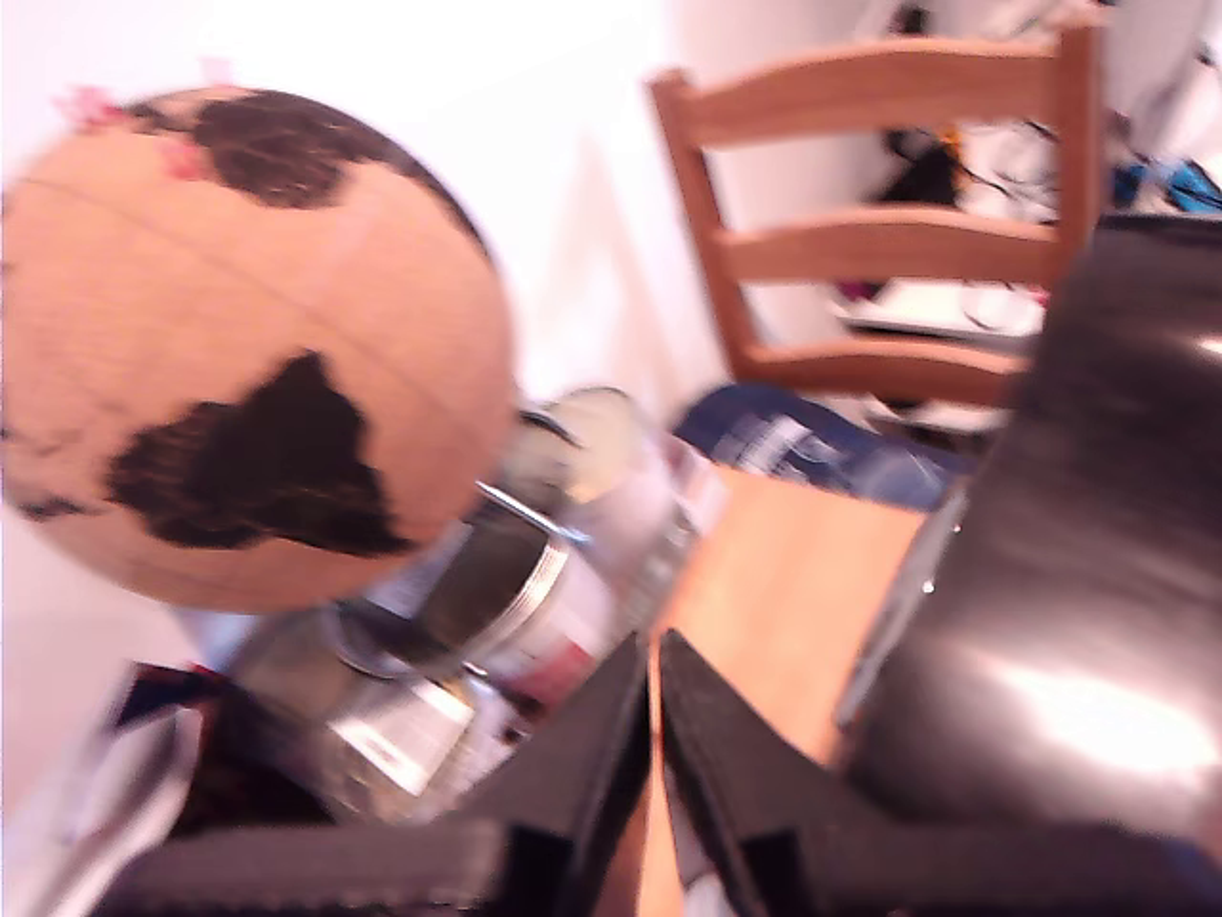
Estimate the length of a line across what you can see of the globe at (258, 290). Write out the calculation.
Real size ≈ 21.5 cm
Edge pixels: (258, 90), (258, 610)
Apparent size = 610 - 90 = 520 px
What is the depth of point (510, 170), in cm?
71.2
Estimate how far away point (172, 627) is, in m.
0.564
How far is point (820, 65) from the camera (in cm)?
64.6
